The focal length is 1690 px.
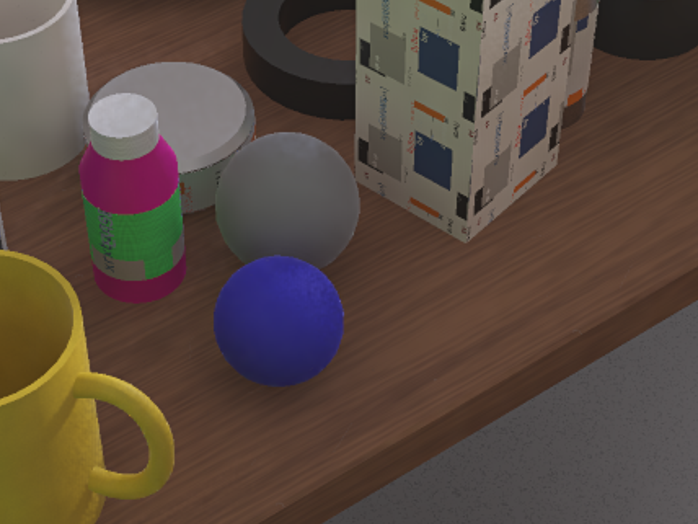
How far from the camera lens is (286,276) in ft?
2.338

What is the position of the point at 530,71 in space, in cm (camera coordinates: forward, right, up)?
(77.4, 8.3, 8.7)

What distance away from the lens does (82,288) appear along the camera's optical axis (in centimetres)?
78.6

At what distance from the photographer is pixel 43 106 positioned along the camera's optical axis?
2.672 feet

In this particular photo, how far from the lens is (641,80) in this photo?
89.6 cm

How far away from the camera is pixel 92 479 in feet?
2.201

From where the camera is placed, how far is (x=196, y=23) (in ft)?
3.054

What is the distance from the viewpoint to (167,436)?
25.18 inches

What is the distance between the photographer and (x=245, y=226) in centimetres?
75.2

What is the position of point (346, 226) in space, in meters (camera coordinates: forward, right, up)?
(0.762, -0.001, 0.016)

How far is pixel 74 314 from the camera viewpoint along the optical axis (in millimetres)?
635

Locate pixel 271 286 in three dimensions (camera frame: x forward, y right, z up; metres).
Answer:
(0.709, -0.033, -0.010)
